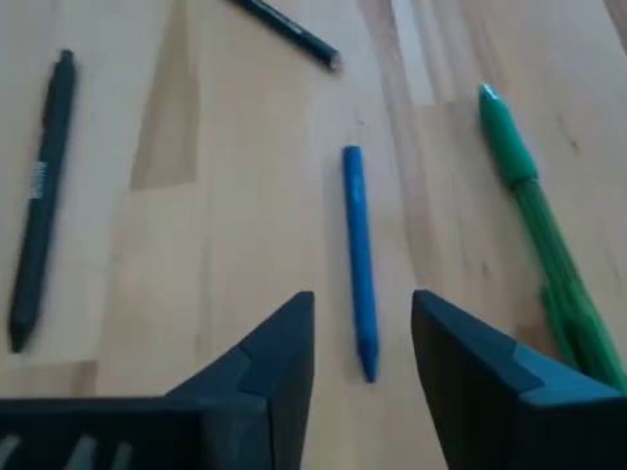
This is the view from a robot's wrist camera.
Which direction, right or left, do you sweep the green pen @ (541, 235) to get it farther from the gripper, as the camera sees it?
Answer: Right
Which is horizontally closer to the image's left edge, the green pen @ (541, 235) or the blue crayon @ (357, 248)?
Answer: The blue crayon
To slide the black pen @ (39, 196) away from the blue crayon @ (357, 248), which way do I push it, left or right, from the camera's view?
Answer: Left
